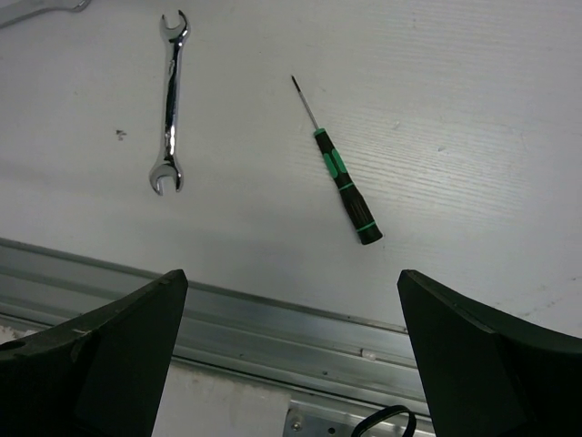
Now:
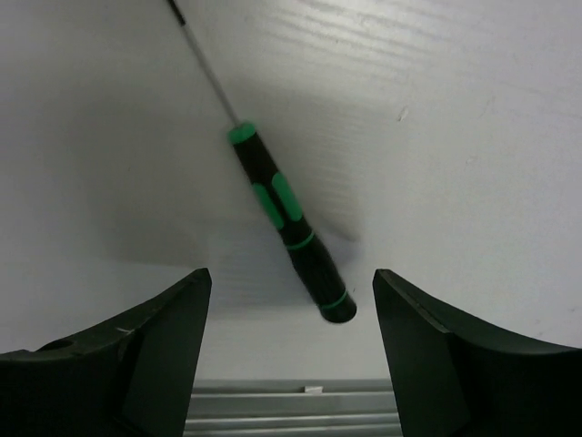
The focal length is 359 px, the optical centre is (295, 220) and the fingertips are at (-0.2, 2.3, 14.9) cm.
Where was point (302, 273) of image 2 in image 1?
[347, 206]
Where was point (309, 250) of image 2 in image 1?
[350, 189]
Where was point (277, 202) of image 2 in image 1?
[334, 162]
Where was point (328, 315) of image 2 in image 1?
[363, 235]
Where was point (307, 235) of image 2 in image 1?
[349, 182]
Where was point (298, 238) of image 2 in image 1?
[344, 183]
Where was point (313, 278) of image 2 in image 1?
[352, 207]
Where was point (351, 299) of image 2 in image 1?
[377, 228]
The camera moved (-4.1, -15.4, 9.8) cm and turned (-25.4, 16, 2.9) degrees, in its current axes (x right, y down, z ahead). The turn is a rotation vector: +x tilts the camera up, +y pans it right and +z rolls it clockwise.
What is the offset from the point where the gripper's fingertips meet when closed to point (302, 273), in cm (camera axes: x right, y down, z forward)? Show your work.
Match in image 1: (347, 206)
Lens distortion: small
Corrected for the turn = (347, 206) rotated by (25.4, -16, -2.9) degrees = (239, 31)
Disparity in y = 31 - 273 = -242 px
Pixels from centre = 31 - 220 = -189 px
Depth = (focal length * move down - pixels from centre * move ahead) / disparity = (359 * (-15.4) - (-189) * 9.8) / (-242) = (-5528.6 - (-1852.2)) / (-242) = -3676.4 / (-242) = 15.2 cm
Right of the camera = (x - centre x) * depth / focal length = (302 - 295) * 15.2 / 359 = 0.3 cm
Down from the camera = (y - centre y) * depth / focal length = (273 - 220) * 15.2 / 359 = 2.2 cm
From the fingertips = (right, down, depth) - fingertips = (0.3, 2.2, 15.2) - (-0.2, 2.3, 14.9) = (0.5, -0.1, 0.3) cm
Between the fingers? yes
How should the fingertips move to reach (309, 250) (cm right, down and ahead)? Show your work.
Match in image 1: (350, 189)
Lens distortion: small
Corrected for the turn = (350, 189) rotated by (25.4, -16, -2.9) degrees = (242, 9)
Disparity in y = 9 - 250 = -241 px
Pixels from centre = 9 - 220 = -211 px
Depth = (focal length * move down - pixels from centre * move ahead) / disparity = (359 * (-15.4) - (-211) * 9.8) / (-241) = (-5528.6 - (-2067.8)) / (-241) = -3460.8 / (-241) = 14.4 cm
Right of the camera = (x - centre x) * depth / focal length = (309 - 295) * 14.4 / 359 = 0.6 cm
Down from the camera = (y - centre y) * depth / focal length = (250 - 220) * 14.4 / 359 = 1.2 cm
From the fingertips = (right, down, depth) - fingertips = (0.6, 1.2, 14.4) - (-0.2, 2.3, 14.9) = (0.8, -1.1, -0.5) cm
Between the fingers? maybe
